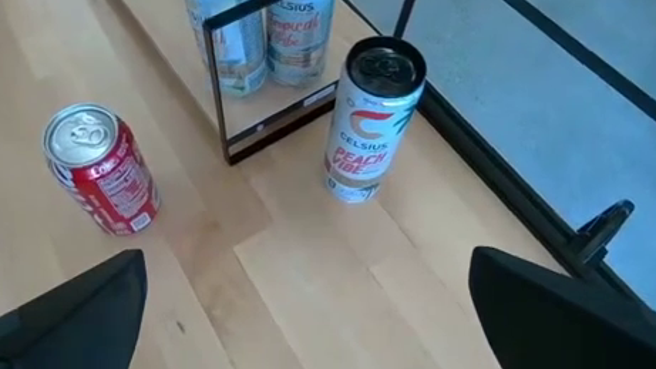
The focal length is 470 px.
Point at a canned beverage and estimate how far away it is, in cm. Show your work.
Location: (96, 160)
Edges: (71, 196), (134, 140)
Size in pixels = sqrt((134 - 71)^2 + (196 - 140)^2) = 84 px
Real size ≈ 6.3 cm
Distance from the camera = focal length * real size / size in pixels = 470 * 6.3 / 84 = 35.2 cm
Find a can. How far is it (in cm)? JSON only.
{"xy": [300, 14], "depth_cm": 36.1}
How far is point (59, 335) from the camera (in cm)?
6.9
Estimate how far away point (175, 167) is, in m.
0.459
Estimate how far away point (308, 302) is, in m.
0.396
